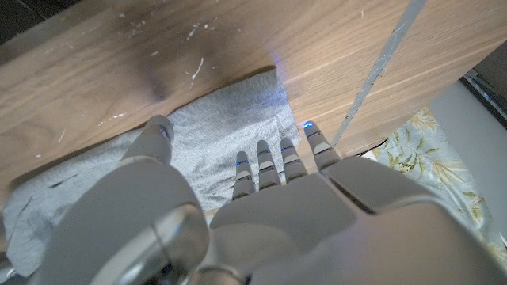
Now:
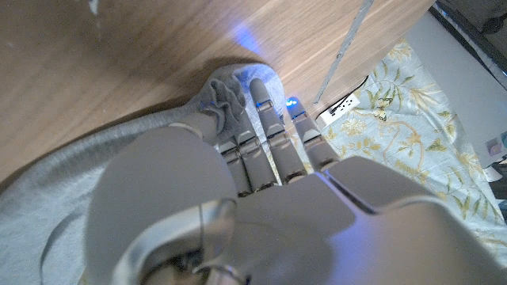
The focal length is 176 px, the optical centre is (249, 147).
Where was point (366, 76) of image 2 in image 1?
[385, 138]
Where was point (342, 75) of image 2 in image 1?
[356, 132]
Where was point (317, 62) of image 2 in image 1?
[327, 118]
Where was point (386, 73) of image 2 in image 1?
[408, 139]
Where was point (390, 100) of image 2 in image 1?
[411, 167]
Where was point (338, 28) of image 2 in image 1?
[344, 98]
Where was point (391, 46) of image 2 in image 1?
[407, 117]
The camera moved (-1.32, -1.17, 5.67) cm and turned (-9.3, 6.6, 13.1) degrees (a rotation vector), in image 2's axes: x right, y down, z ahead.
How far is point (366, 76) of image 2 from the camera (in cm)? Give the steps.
In image 1: (385, 138)
Lens distortion: small, but non-square pixels can throw off triangulation
Estimated depth ≈ 53.5 cm
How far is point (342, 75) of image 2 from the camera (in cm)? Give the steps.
In image 1: (356, 132)
Lens distortion: small, but non-square pixels can throw off triangulation
Estimated depth ≈ 37.8 cm
